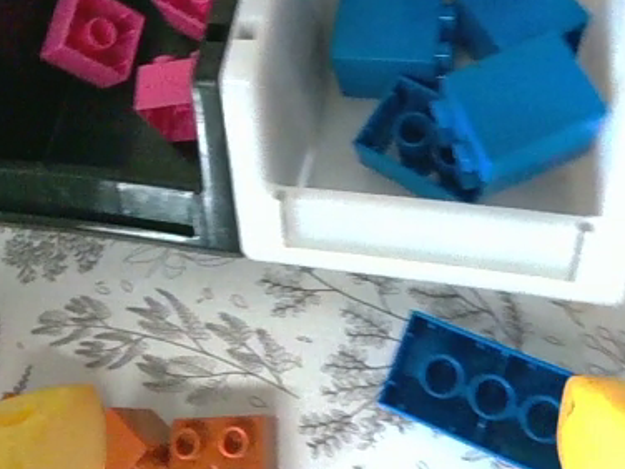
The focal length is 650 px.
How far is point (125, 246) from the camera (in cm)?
26.3
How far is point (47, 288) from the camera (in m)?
0.26
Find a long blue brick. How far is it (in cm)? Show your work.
Location: (477, 398)
Opposite edges: (469, 444), (508, 347)
Apparent size = √((508 − 469)² + (444 − 347)²) = 105 px
Actual size ≈ 3.1 cm
Depth = focal length × actual size ÷ apparent size = 650 × 3.1 ÷ 105 = 19.2 cm
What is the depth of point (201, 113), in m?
0.20
